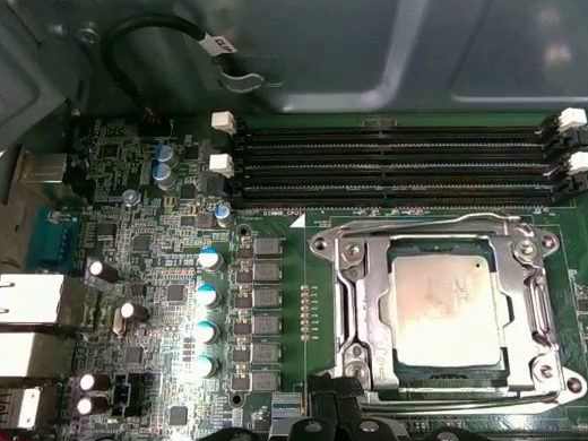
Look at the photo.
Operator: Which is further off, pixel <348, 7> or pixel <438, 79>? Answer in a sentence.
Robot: Of the pair pixel <348, 7> and pixel <438, 79>, the one farther out is pixel <438, 79>.
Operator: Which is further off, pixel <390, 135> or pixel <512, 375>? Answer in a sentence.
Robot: Of the pair pixel <390, 135> and pixel <512, 375>, the one farther out is pixel <390, 135>.
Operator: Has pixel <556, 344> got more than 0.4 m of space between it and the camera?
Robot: no
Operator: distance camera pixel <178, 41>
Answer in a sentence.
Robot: Seen from the camera, pixel <178, 41> lies at a depth of 0.166 m.
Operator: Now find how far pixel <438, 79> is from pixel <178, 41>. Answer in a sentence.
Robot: Taking depth into account, pixel <178, 41> and pixel <438, 79> are 0.105 m apart.
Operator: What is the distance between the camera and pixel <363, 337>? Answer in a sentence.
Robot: The z-distance from the camera to pixel <363, 337> is 0.167 m.
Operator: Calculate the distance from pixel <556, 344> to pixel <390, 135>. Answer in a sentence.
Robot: Measured in 3D, the distance from pixel <556, 344> to pixel <390, 135> is 0.107 m.
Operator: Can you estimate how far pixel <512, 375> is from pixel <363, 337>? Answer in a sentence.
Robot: A string stretched from pixel <363, 337> to pixel <512, 375> would measure 0.056 m.
